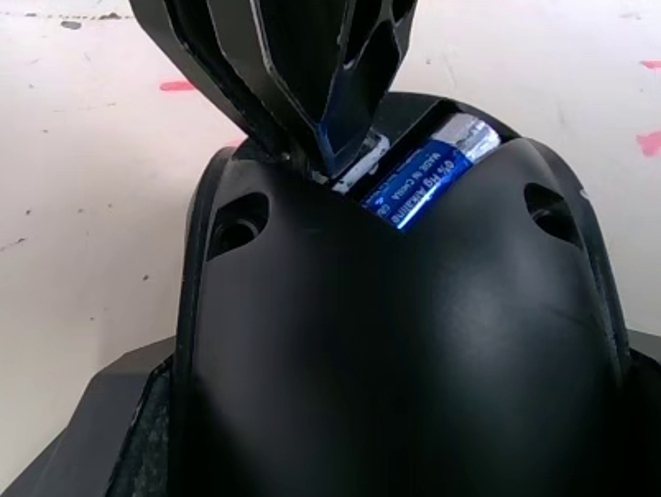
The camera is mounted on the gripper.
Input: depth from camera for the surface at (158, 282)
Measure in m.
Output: about 0.110m
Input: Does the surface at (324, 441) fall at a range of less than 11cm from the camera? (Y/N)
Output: Y
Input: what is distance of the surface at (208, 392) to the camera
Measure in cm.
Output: about 7.6cm
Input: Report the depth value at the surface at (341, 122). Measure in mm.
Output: about 85mm
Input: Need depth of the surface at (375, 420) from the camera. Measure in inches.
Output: about 2.9in
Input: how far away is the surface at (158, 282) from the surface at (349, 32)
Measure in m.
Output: about 0.057m
